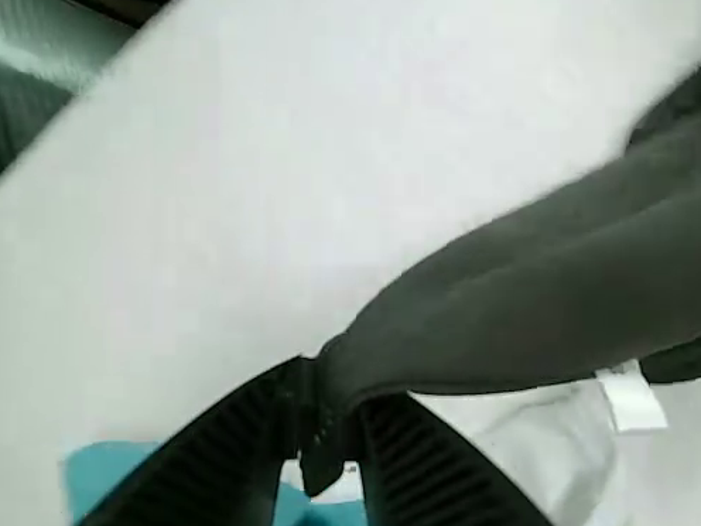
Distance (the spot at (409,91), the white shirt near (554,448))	18.9 centimeters
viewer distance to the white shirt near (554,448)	25.9 centimeters
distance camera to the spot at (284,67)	38.3 centimeters
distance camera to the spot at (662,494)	24.3 centimeters
